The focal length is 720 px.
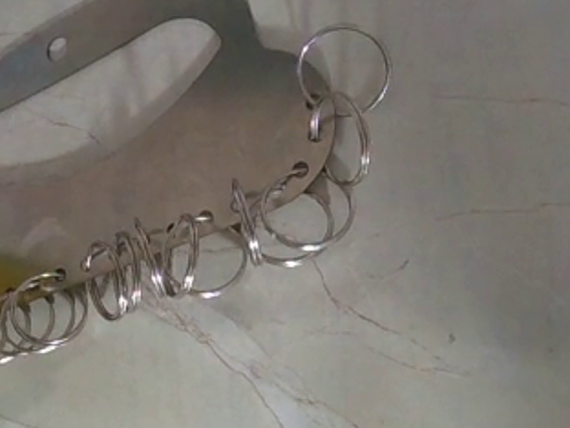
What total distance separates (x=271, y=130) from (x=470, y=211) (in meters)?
0.054

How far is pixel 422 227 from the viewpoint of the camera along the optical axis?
0.579ft

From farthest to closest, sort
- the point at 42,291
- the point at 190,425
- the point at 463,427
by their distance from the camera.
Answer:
the point at 42,291 → the point at 190,425 → the point at 463,427

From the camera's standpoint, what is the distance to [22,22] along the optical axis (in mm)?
228

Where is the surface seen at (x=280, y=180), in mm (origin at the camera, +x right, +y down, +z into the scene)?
(-2, -9, 188)

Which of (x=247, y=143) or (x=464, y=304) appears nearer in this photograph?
(x=464, y=304)

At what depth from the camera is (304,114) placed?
0.623 feet

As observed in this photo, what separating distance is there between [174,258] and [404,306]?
63 mm

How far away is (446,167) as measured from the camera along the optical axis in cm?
17.7

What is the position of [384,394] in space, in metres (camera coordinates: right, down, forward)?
(0.023, 0.043, 0.173)

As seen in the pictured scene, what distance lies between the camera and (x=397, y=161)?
0.593 feet

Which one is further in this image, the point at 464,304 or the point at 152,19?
the point at 152,19

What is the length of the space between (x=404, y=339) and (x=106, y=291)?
84mm

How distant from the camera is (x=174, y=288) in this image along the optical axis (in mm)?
196

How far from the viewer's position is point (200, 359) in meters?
0.190

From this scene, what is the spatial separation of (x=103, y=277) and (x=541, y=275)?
0.114 meters

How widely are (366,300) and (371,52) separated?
62mm

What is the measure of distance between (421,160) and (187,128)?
64 mm

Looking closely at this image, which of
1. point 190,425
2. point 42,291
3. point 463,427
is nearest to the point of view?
point 463,427

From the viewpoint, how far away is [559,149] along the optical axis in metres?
0.169

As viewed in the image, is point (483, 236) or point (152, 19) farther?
point (152, 19)

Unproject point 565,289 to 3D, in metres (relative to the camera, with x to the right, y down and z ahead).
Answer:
(0.059, 0.017, 0.164)

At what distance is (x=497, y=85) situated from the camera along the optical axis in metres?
0.176
